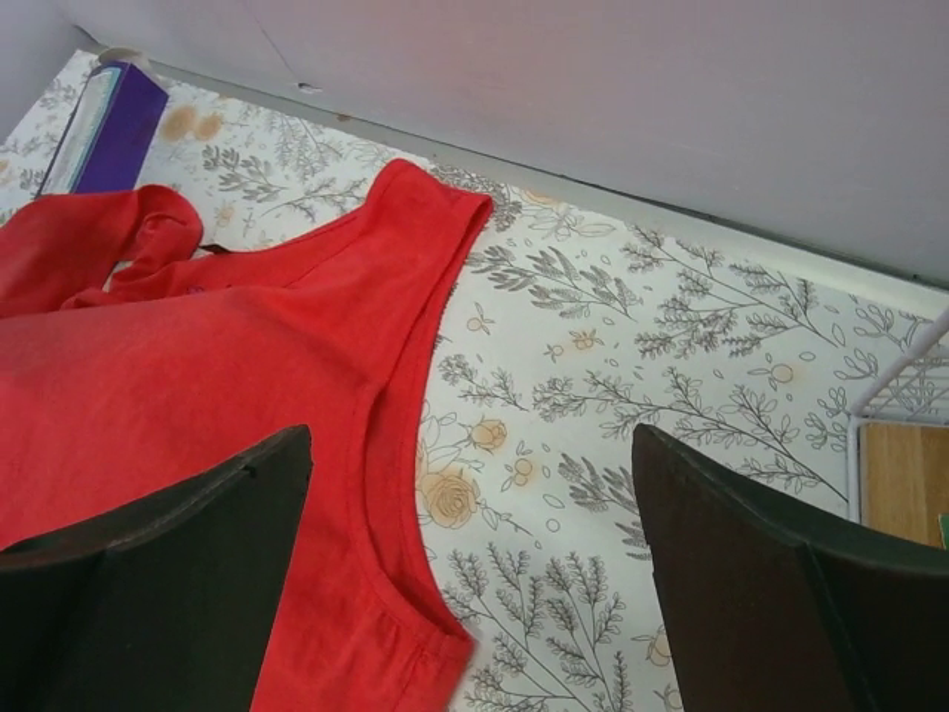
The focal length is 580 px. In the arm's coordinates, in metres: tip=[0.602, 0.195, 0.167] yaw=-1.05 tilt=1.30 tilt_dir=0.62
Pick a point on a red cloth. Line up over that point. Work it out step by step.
Red cloth: at (199, 356)
Where the gripper would land: (573, 521)
Error right in the picture: about -0.214 m
Error up in the picture: about 0.101 m
Picture right, in the arm's axes = (cos(yaw), sin(yaw)) = (cos(-1.05), sin(-1.05)) = (0.498, -0.867)
Picture up, in the arm's axes = (-sin(yaw), cos(yaw)) = (0.867, 0.498)
Move = error right * picture right + error up * picture up = -0.214 * (0.498, -0.867) + 0.101 * (0.867, 0.498) = (-0.019, 0.236) m
Target = tip + move = (0.602, 0.195) + (-0.019, 0.236) = (0.583, 0.431) m
Length of the move = sqrt((-0.019)^2 + 0.236^2) = 0.237 m
Lined up already (within 0.02 m)? 0.237 >= 0.02, so no
